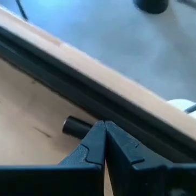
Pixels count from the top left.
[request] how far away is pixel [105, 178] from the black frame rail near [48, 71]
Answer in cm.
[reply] About 8.8 centimetres
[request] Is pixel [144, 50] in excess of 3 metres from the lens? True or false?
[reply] False
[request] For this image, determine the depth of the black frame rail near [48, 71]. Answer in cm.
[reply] About 13.2 centimetres
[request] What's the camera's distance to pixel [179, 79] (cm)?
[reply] About 114.0 centimetres
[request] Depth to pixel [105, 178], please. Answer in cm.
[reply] About 12.3 centimetres
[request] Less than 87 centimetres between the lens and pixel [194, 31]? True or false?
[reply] False
